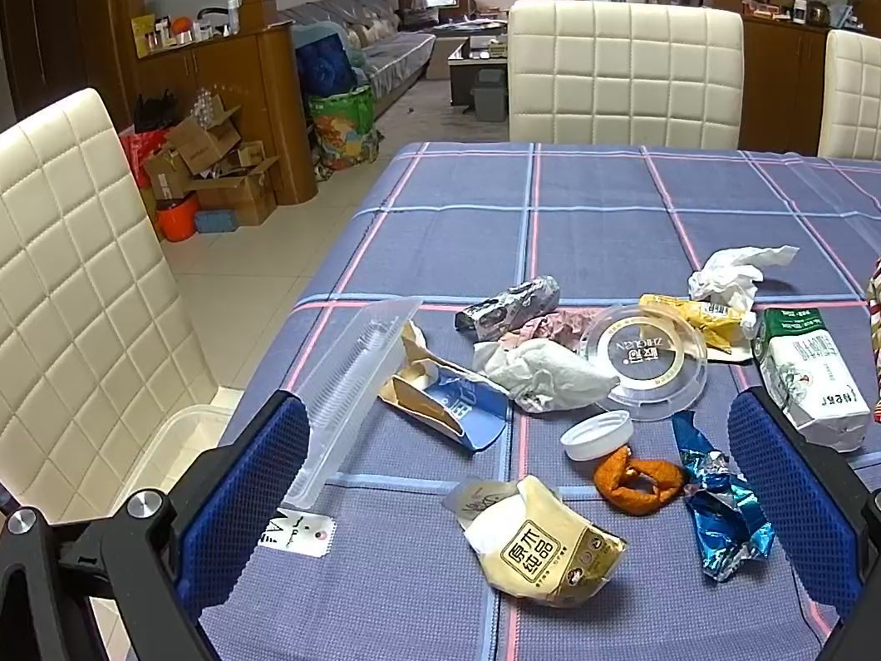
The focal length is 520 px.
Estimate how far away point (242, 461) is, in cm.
7.8
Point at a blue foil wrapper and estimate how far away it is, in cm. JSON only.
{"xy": [724, 514], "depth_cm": 21.6}
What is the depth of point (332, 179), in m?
2.570
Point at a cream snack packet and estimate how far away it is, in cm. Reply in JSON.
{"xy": [549, 547], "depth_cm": 19.3}
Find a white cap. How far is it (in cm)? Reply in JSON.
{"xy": [597, 436], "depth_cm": 25.2}
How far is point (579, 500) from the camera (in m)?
0.249
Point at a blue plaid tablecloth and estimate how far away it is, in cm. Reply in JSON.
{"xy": [603, 206], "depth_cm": 53.8}
